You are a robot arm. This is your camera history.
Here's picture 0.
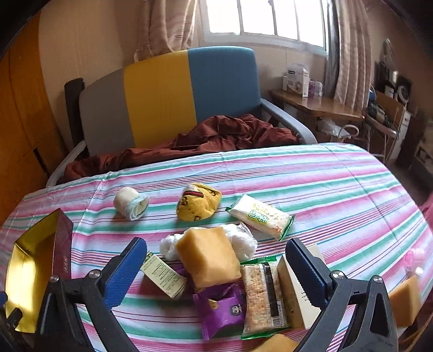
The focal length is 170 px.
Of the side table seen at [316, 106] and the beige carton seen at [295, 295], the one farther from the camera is the side table.
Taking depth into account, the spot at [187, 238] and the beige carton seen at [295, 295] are 13.1 centimetres apart.
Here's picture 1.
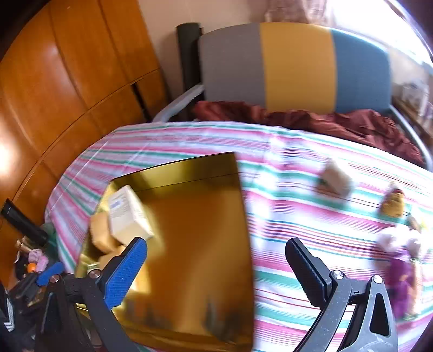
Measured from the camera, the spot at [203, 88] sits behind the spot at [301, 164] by 59.2 centimetres.
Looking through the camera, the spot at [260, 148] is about 34.2 centimetres away.
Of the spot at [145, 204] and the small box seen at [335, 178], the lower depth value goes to the small box seen at [335, 178].
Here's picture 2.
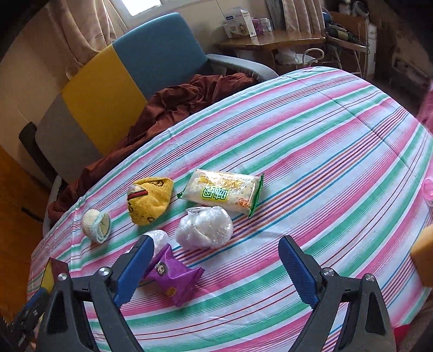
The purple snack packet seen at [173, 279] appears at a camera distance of 15.0 centimetres.
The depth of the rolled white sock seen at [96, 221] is 22.7 centimetres.
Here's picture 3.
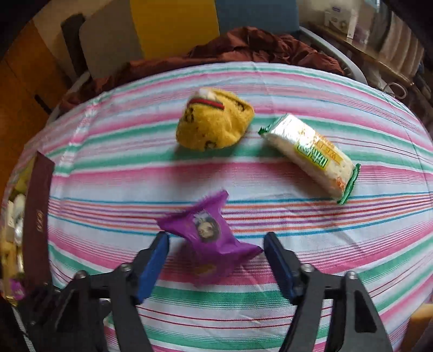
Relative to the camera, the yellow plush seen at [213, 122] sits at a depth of 12.7 centimetres.
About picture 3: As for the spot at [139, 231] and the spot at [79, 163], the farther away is the spot at [79, 163].
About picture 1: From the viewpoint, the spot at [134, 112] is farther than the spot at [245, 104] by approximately 50.0 centimetres.
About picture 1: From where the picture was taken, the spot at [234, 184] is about 29.3 centimetres away.
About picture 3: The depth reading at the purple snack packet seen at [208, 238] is 10.0 centimetres.
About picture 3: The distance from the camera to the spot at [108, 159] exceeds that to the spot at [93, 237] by 3.7 centimetres.
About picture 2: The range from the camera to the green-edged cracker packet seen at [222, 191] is 19.9 centimetres.
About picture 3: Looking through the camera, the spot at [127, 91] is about 23.5 centimetres away.
